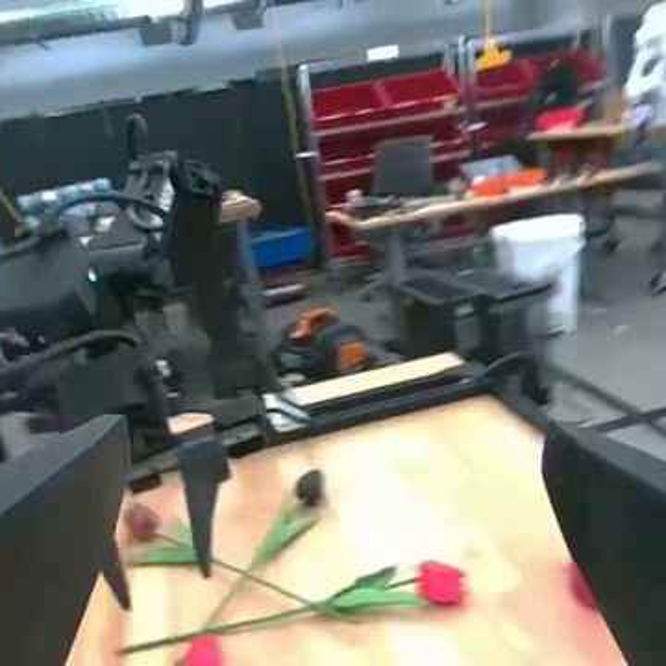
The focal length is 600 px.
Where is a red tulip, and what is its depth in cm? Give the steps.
Location: (439, 576)
Edges: (418, 579), (465, 589)
Size in pixels = sqrt((465 - 418)**2 + (589 - 579)**2) = 48 px
True size ~ 4.2 cm
Distance = focal length * true size / size in pixels = 600 * 4.2 / 48 = 52.5 cm
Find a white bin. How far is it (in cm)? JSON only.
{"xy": [537, 241], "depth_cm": 294.4}
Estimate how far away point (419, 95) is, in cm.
462.7
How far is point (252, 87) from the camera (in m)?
4.67
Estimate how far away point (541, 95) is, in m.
4.62
